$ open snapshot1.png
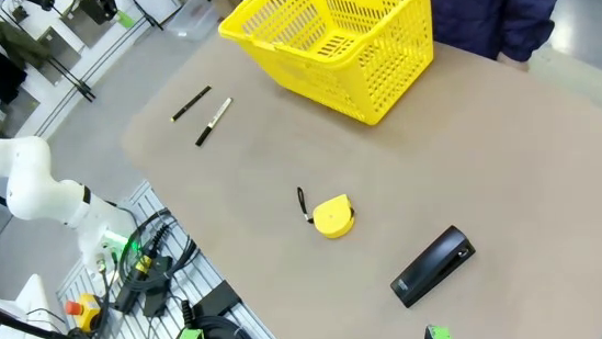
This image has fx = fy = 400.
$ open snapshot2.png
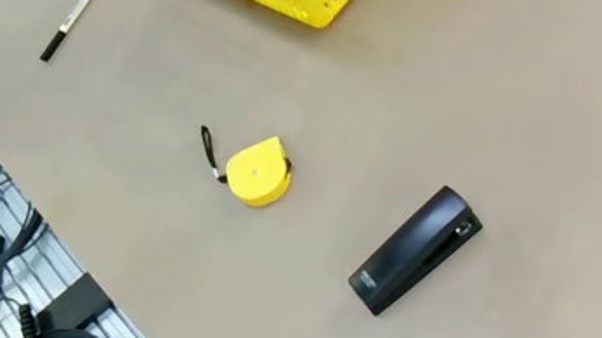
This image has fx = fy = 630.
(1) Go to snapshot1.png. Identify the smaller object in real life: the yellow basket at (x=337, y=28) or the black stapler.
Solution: The black stapler
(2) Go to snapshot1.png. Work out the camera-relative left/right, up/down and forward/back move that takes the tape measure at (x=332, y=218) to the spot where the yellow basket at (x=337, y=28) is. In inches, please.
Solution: Right by 1.1 inches; up by 16.6 inches; forward by 9.3 inches
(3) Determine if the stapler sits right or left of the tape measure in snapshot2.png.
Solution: Right
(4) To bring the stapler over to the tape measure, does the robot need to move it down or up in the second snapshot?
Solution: Up
